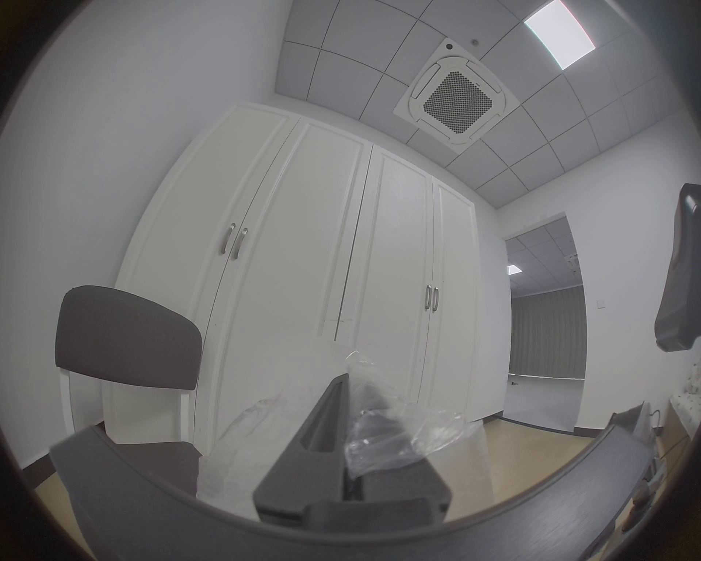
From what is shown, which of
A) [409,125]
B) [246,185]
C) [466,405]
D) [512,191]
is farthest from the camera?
[512,191]

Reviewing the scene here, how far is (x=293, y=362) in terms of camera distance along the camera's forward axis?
546 mm

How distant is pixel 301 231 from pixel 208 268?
1.080 ft

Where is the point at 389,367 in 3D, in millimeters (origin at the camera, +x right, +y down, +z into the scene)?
(142, 319, 656)

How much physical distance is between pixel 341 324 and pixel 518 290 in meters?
7.346

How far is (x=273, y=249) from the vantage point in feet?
1.937

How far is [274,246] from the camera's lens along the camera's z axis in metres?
0.593

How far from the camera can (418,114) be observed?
4.731 ft

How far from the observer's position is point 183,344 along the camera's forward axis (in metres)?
0.378

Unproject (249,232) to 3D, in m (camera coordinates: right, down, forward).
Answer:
(-0.332, -0.162, 0.571)

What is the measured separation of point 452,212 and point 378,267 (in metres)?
0.651

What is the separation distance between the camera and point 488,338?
5.733 ft

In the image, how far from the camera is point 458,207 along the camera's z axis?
1.014 metres

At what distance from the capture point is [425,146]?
181.2 centimetres

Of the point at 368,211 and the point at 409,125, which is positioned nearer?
the point at 368,211

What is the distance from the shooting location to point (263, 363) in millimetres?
513

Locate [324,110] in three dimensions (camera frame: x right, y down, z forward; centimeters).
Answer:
(-26.6, -176.3, 153.5)

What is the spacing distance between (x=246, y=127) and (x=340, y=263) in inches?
29.84

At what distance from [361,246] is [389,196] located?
1.026 feet

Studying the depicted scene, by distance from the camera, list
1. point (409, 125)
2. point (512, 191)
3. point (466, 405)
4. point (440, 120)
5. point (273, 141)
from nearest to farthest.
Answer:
point (273, 141) < point (466, 405) < point (440, 120) < point (409, 125) < point (512, 191)

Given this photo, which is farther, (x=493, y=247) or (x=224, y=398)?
(x=493, y=247)

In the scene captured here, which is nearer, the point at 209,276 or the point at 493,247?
the point at 209,276

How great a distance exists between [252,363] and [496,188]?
10.502 feet
